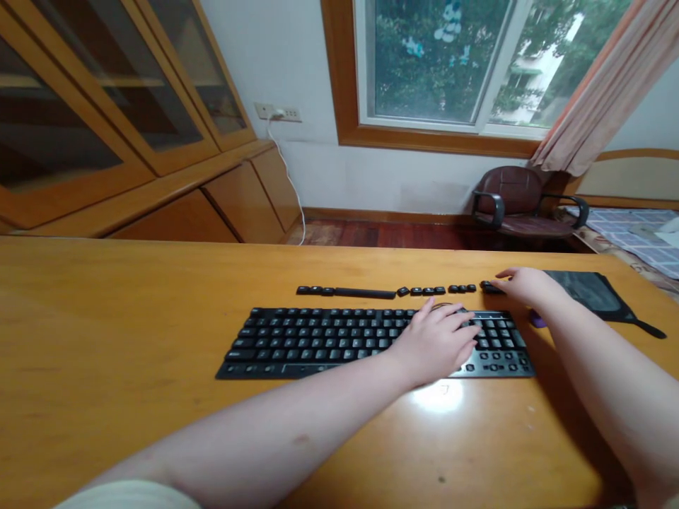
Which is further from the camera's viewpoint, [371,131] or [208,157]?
[371,131]

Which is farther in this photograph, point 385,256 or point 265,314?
point 385,256

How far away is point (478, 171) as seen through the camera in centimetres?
140.4

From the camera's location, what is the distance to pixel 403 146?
1.386 meters

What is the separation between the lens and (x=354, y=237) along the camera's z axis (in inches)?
70.92

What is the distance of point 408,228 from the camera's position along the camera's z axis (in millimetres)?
1796

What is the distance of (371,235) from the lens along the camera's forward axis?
1.774 m

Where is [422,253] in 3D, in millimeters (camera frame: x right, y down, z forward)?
(201, -2, 512)

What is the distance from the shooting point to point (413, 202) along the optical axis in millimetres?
1766

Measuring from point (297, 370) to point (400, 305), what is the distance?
0.188 metres

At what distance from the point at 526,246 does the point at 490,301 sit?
1.464 metres

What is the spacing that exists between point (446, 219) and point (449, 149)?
712mm

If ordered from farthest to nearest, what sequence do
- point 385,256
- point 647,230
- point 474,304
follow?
point 647,230
point 385,256
point 474,304

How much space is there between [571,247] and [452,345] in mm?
1680

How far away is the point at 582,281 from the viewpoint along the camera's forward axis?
1.195ft

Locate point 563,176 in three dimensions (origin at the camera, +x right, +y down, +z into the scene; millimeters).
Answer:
(1467, -703, 1129)

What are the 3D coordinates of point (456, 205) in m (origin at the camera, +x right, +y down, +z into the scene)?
(0.945, -0.540, 1.630)

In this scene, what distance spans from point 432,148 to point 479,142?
298 mm

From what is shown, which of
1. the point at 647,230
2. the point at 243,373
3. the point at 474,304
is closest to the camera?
the point at 243,373

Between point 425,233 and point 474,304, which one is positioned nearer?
point 474,304

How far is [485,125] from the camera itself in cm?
116.2

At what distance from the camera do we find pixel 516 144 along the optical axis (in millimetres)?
1166

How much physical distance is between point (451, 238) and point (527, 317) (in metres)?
1.461
